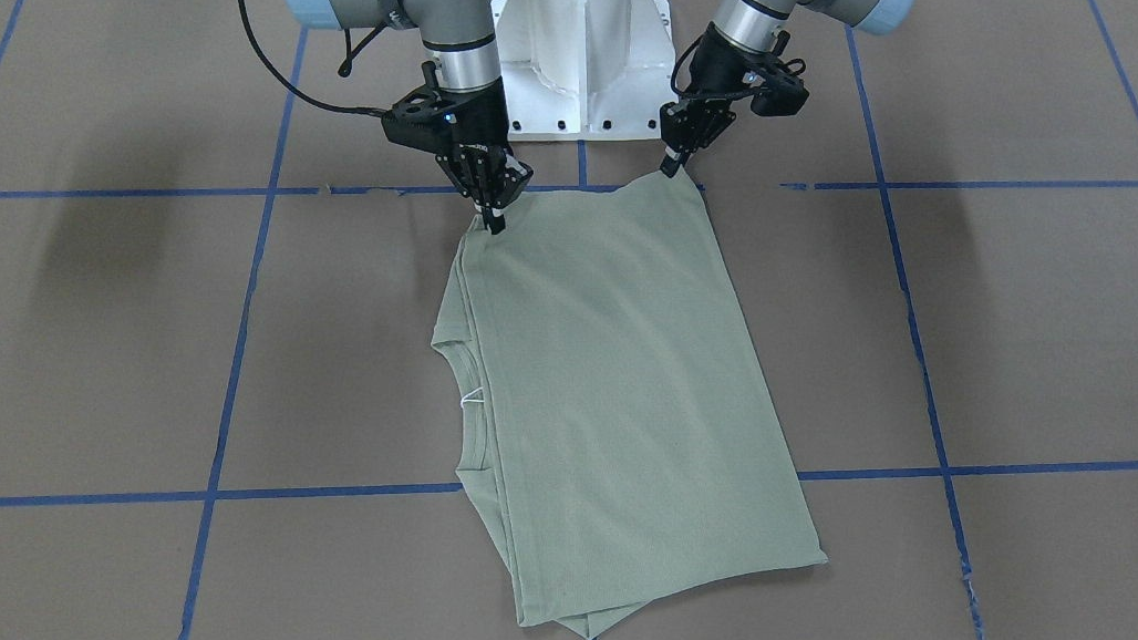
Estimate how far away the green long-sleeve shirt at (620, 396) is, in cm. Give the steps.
True span ≈ 33.1 cm
Opposite edges: (484, 441), (757, 351)
Apparent span = √((757 − 484)² + (441 − 351)²) = 287 px
Focal length ≈ 760 px
Depth = focal length × true span ÷ apparent span = 760 × 33.1 ÷ 287 = 87.7 cm
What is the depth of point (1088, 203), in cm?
102.2
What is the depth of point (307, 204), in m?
0.97
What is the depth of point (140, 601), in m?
0.76
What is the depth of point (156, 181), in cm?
97.4
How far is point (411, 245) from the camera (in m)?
0.95
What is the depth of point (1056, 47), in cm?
114.3
